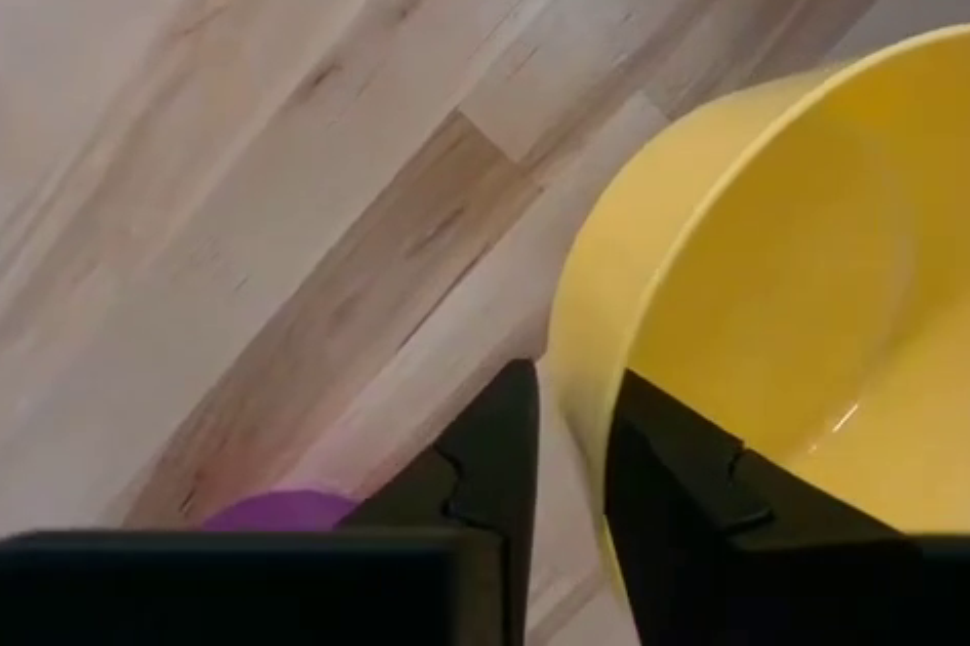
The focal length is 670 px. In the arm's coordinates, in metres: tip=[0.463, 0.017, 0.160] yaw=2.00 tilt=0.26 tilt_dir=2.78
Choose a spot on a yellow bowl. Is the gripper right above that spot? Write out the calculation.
Yellow bowl: pixel (858, 265)
Spot straight below the gripper: (457, 273)
Gap right in the picture: about 0.076 m
Gap up in the picture: about 0.016 m
Picture right, in the arm's axes = (cos(yaw), sin(yaw)) = (cos(2.00), sin(2.00)) = (-0.416, 0.909)
Picture up, in the arm's axes = (-sin(yaw), cos(yaw)) = (-0.909, -0.416)
Move = gap right * picture right + gap up * picture up = 0.076 * (-0.416, 0.909) + 0.016 * (-0.909, -0.416) = (-0.046, 0.062) m
Goal = tip + move = (0.463, 0.017) + (-0.046, 0.062) = (0.417, 0.079) m
Length of the move = sqrt((-0.046)^2 + 0.062^2) = 0.077 m
Lined up (within 0.02 m)? 0.077 >= 0.02, so no
